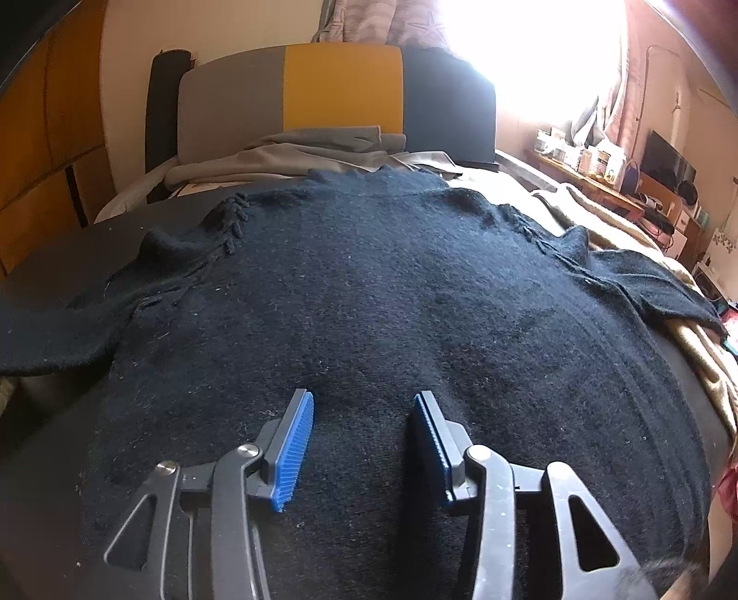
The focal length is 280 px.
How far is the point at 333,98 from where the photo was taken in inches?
26.51

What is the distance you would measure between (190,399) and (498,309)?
0.19 m

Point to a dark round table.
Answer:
[51, 277]

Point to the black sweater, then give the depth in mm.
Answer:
[392,300], 173 mm

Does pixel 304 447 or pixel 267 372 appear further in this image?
pixel 267 372

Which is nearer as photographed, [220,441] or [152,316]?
[220,441]

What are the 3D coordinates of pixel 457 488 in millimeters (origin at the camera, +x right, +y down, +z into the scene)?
(26, 46, 65)

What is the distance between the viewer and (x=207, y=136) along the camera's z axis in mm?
670

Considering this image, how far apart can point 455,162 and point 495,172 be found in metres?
0.14

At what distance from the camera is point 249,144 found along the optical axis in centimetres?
69.6

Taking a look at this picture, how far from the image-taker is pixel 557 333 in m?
0.16

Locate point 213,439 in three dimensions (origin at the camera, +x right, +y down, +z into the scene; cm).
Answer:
(-6.6, 5.2, 10.5)

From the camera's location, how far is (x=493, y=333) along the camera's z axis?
157 millimetres

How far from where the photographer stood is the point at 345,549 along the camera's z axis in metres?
0.08

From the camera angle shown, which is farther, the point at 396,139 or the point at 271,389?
the point at 396,139

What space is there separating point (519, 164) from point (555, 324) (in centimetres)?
90.5

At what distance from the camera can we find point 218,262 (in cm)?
19.3

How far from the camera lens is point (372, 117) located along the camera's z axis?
28.46 inches

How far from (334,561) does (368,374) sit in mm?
86
